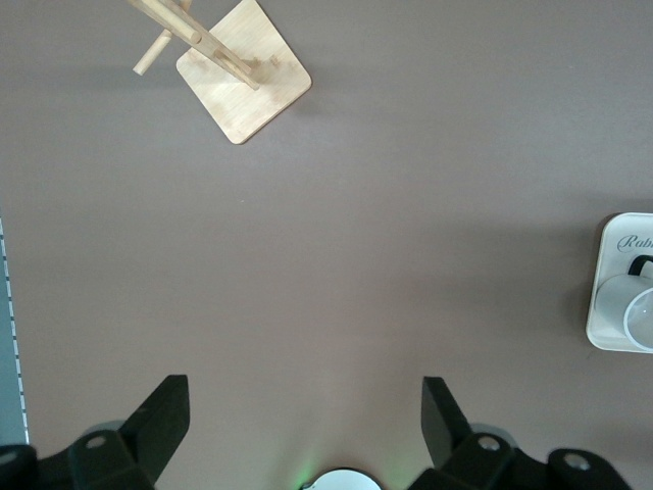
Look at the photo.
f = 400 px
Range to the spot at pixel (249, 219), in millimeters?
664mm.
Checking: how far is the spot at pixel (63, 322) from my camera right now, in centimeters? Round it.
74cm.
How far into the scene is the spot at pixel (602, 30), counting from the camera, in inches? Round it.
22in.
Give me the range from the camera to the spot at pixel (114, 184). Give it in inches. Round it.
27in.
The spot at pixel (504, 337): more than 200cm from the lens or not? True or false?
False.
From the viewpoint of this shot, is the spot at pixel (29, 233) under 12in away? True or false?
False.
